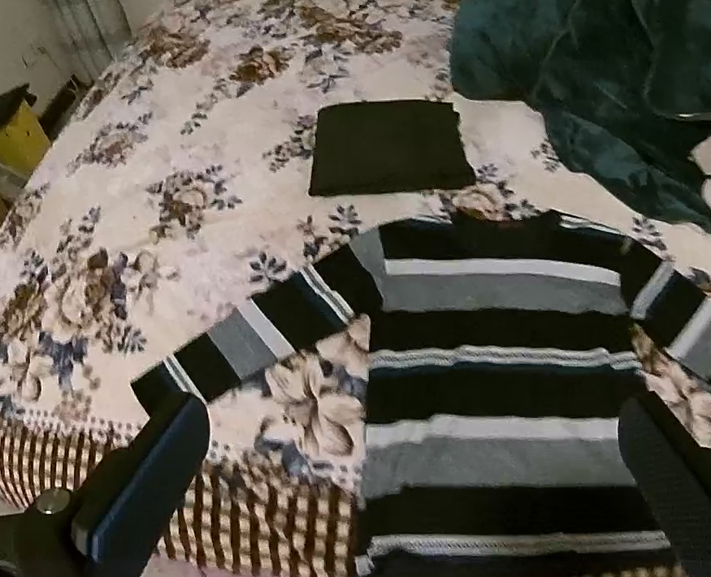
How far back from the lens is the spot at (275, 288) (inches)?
28.6 inches.
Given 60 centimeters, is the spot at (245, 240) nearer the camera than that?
No.
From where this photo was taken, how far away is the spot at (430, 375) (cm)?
62.8 centimeters.
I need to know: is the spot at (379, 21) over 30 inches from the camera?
Yes.
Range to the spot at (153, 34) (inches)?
48.5 inches.
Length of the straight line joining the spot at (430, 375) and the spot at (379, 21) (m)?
0.895 meters.
